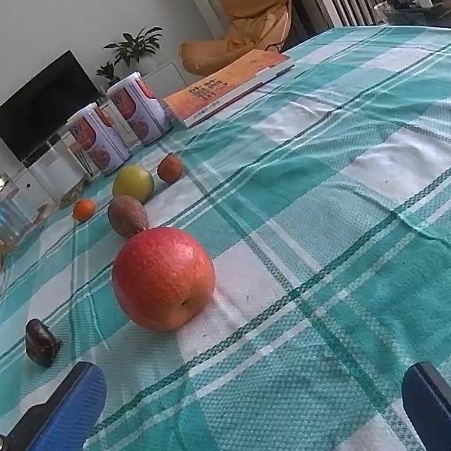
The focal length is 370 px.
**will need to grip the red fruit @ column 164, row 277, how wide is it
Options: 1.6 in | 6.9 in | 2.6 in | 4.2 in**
2.6 in

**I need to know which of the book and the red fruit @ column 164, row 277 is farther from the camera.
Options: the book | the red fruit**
the book

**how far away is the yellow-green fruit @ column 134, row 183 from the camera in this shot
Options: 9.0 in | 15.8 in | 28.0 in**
15.8 in

